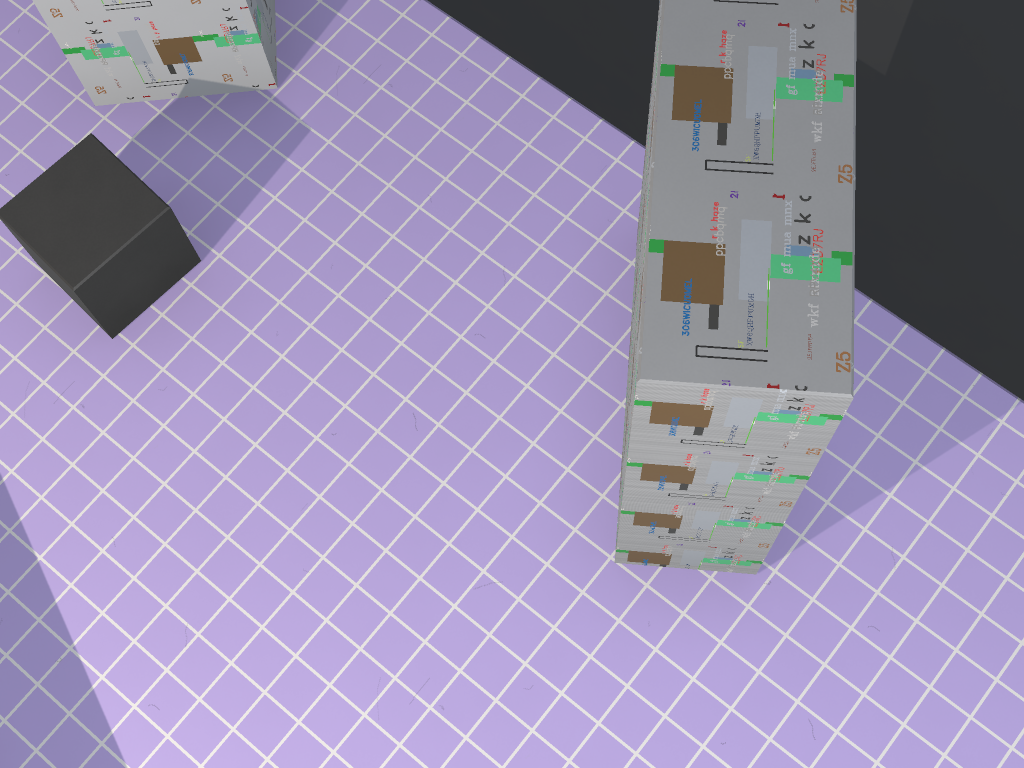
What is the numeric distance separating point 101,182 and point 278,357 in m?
0.105

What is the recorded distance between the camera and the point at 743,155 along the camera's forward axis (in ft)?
1.298

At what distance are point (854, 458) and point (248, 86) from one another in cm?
32.6

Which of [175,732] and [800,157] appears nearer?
[800,157]

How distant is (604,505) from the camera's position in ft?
1.897

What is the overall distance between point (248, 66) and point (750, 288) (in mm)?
339

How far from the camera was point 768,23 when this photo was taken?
1.348 ft

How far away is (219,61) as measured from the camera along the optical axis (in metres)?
0.632

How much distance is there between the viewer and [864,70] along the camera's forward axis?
760mm

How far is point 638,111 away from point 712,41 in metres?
0.568

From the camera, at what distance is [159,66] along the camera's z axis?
63.2cm

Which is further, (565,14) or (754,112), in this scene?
(565,14)

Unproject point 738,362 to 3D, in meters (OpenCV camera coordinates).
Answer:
(0.061, -0.006, 0.373)

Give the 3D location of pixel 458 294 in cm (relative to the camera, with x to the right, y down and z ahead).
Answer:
(-2.4, -4.0, 61.5)

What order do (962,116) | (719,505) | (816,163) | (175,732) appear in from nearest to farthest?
(816,163) < (719,505) < (175,732) < (962,116)

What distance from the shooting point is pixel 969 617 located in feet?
1.823

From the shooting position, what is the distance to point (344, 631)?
0.564 meters
